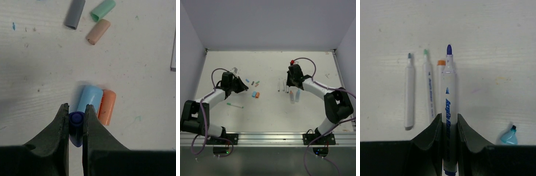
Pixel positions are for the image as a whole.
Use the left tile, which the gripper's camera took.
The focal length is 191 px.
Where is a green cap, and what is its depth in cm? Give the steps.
Pixel: (102, 9)
Endpoints: (92, 18), (113, 0)
Apparent size = √((113 - 92)² + (18 - 0)²) = 28 px
Physical size ≈ 3.2 cm
Distance = focal length · physical size / apparent size = 191 · 3.2 / 28 = 21.8 cm
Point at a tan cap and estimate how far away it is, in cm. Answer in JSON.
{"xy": [98, 31], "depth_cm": 20.8}
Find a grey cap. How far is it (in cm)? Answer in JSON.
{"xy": [75, 13], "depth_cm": 18.8}
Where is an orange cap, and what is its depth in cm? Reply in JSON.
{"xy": [106, 107], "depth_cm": 21.9}
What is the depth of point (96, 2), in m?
0.211
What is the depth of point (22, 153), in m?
0.039
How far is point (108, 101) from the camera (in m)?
0.219
